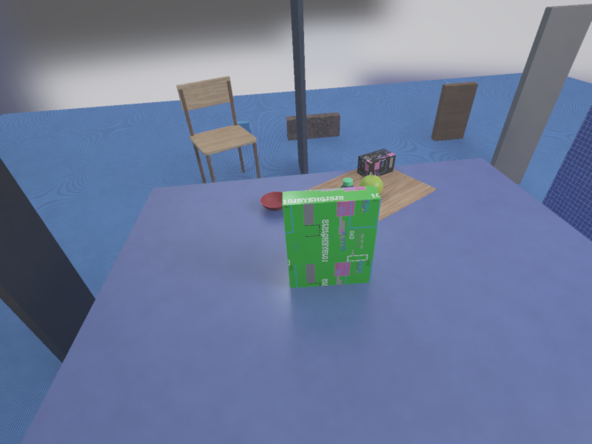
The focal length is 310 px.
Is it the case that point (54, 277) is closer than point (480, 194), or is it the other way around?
point (480, 194)

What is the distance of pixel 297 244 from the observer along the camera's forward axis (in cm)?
71.8

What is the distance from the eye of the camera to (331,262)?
2.483 ft

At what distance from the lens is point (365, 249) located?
2.413ft

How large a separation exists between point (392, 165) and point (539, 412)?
886mm

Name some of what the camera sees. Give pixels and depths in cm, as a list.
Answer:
- bowl [272, 200]: 112.1 cm
- box [331, 234]: 70.5 cm

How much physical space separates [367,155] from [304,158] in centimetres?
128.9

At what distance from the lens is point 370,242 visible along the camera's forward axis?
72.4cm

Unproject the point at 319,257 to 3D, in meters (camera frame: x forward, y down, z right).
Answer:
(0.746, 0.085, 0.055)

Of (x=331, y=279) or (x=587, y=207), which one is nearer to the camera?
(x=331, y=279)

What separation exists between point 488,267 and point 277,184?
0.753m

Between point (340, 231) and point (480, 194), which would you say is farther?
point (480, 194)

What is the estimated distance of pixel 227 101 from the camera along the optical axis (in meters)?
2.580

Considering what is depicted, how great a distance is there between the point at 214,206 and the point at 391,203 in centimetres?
62.6

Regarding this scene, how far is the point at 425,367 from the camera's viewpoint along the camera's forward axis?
626 millimetres

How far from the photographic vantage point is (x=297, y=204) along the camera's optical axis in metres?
0.652

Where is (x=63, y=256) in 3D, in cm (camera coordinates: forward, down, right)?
(146.8, 16.1, -108.9)

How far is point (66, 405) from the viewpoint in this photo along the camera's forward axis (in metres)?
0.602
